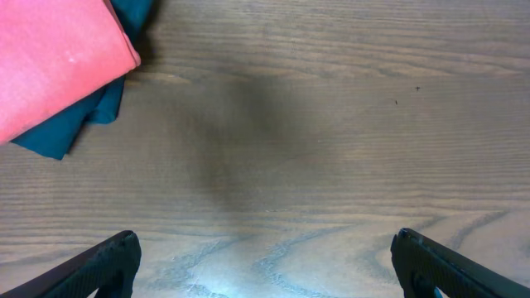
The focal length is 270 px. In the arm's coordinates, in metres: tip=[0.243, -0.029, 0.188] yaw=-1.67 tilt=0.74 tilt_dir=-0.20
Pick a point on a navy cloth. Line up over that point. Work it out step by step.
Navy cloth: at (48, 139)
Spot straight below the gripper: (248, 233)
Offset right in the image ~ -0.194 m
Offset up in the image ~ 0.085 m
Image right, in the arm's axes = (cos(yaw), sin(yaw)) = (cos(-1.67), sin(-1.67)) = (-0.099, -0.995)
Image up, in the arm's axes = (-sin(yaw), cos(yaw)) = (0.995, -0.099)
Move = offset right * image right + offset up * image up = -0.194 * (-0.099, -0.995) + 0.085 * (0.995, -0.099) = (0.104, 0.185) m
Goal = tip + move = (0.243, -0.029) + (0.104, 0.185) = (0.347, 0.156) m
Length of the move = sqrt(0.104**2 + 0.185**2) = 0.212 m
Lined up before moving (within 0.02 m)? 0.212 >= 0.02, so no
